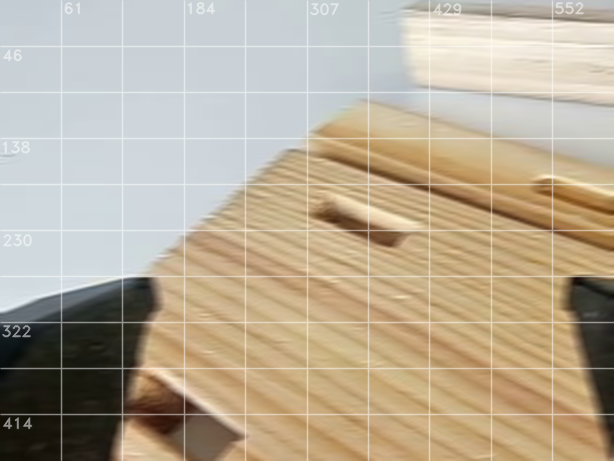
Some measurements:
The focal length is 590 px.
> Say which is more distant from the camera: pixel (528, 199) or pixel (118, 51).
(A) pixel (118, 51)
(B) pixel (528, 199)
A
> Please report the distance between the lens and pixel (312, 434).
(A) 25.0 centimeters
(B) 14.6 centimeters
B
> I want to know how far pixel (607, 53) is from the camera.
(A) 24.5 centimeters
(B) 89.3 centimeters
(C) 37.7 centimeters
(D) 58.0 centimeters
A
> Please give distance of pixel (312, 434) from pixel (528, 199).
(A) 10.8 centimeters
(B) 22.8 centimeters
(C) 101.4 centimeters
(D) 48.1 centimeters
A
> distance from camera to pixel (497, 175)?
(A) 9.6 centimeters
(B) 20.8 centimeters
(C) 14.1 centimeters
B
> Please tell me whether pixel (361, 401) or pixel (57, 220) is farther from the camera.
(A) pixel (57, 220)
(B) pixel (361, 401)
A
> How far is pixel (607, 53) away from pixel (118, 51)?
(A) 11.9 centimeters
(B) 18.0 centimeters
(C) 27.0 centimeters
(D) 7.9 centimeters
C
